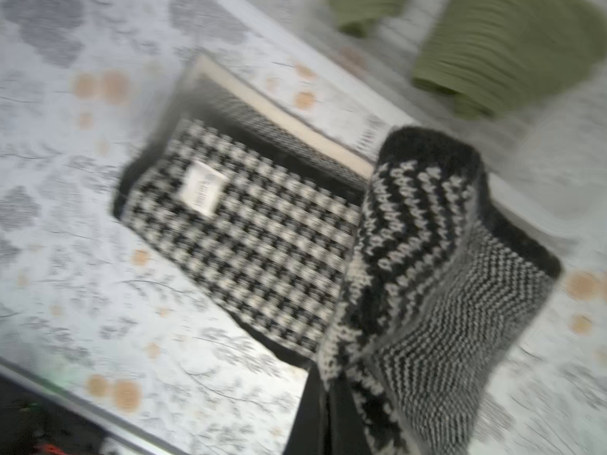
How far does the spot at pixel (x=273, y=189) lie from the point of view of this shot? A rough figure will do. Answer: Around 30 cm
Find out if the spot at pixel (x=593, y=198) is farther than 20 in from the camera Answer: No
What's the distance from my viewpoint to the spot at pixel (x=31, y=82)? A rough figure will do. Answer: Around 36 cm
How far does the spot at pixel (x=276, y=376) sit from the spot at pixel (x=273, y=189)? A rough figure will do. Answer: Around 20 cm
